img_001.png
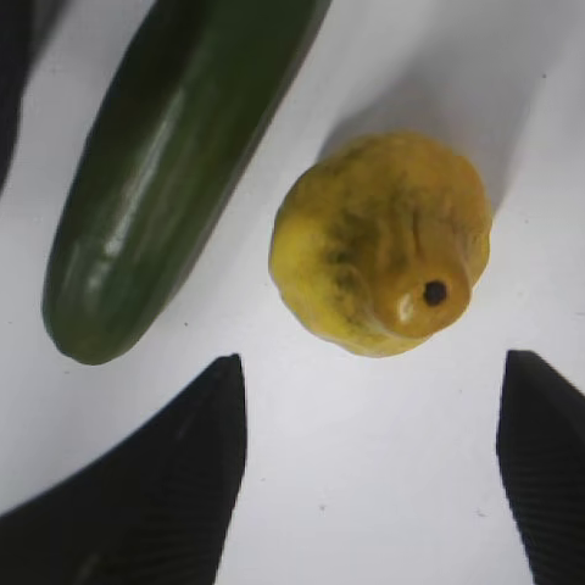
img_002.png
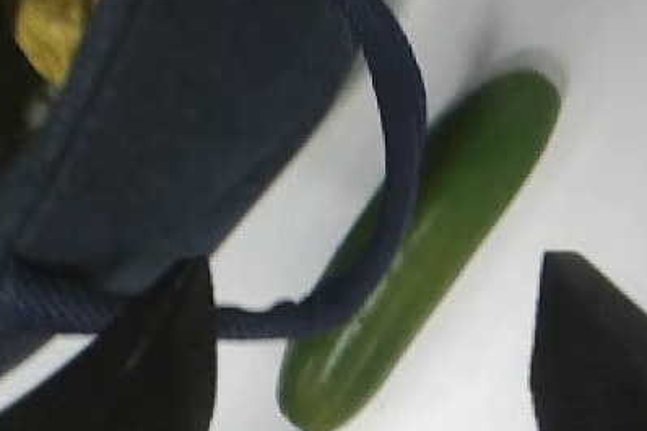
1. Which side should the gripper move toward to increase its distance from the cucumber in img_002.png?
left
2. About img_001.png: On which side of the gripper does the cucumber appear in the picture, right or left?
left
